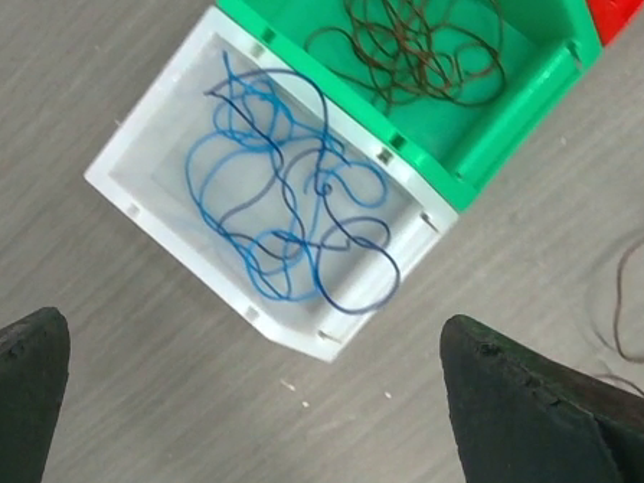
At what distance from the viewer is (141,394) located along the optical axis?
0.432 m

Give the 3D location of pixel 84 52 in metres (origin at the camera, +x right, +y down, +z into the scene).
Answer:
(-0.164, -0.130, 0.415)

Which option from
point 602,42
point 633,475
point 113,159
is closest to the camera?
point 633,475

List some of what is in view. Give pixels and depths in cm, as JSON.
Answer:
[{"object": "white bin", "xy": [149, 95], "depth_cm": 33.8}, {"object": "green bin", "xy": [516, 111], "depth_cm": 36.1}]

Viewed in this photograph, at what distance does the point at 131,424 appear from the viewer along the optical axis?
0.434 meters

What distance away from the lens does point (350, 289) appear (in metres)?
0.374

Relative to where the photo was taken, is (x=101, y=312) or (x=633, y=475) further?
(x=101, y=312)

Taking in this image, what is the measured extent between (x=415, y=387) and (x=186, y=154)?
0.217m

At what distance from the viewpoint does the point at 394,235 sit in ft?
1.223

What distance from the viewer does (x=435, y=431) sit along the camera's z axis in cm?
42.2

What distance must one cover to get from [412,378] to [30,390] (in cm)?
32.9

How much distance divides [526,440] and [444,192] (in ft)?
0.856

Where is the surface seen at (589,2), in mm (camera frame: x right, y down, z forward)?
(137, -124, 335)

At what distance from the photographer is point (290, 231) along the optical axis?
0.413 m

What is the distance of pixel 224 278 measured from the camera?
342 mm

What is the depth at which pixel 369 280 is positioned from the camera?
372 mm

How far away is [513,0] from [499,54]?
0.038 meters

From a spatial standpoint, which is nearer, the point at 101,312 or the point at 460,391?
the point at 460,391
